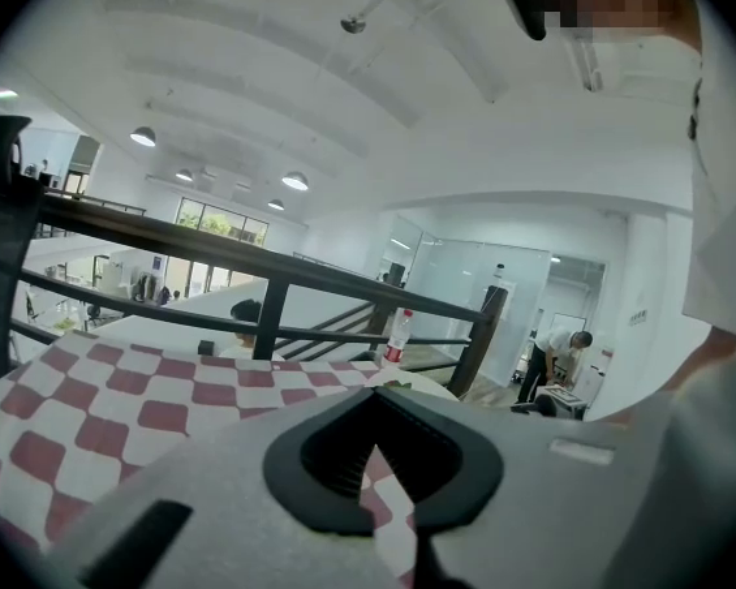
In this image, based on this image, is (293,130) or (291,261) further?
(293,130)

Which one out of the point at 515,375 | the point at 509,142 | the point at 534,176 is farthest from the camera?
the point at 515,375

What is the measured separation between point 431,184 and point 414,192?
0.940 feet

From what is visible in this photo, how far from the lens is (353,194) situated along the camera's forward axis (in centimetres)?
393.7

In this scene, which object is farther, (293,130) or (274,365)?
(293,130)

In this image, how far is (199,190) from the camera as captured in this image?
14.178 feet

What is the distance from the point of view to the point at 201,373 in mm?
351

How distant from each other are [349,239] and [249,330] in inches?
152.69

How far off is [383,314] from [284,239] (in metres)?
4.496

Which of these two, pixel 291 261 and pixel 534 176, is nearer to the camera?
pixel 291 261

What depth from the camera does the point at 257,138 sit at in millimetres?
3527

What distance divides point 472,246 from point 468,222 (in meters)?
0.585

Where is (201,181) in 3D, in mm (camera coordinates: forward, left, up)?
(4260, 4830, 3276)

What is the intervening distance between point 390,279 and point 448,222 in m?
2.762

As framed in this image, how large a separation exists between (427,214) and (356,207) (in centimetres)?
171.3

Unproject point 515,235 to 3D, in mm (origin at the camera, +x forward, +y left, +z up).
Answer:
(3206, -2834, 1150)

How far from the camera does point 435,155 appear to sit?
233.2cm

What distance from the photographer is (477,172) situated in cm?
181.6

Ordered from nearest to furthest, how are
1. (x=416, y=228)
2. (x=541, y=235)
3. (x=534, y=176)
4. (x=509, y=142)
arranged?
1. (x=534, y=176)
2. (x=509, y=142)
3. (x=541, y=235)
4. (x=416, y=228)

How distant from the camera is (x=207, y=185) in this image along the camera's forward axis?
4416 millimetres

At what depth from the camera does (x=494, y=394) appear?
2.577 meters

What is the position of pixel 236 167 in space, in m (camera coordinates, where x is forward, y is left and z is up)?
(4.318, 3.634, 3.518)

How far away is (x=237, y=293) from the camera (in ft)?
5.766
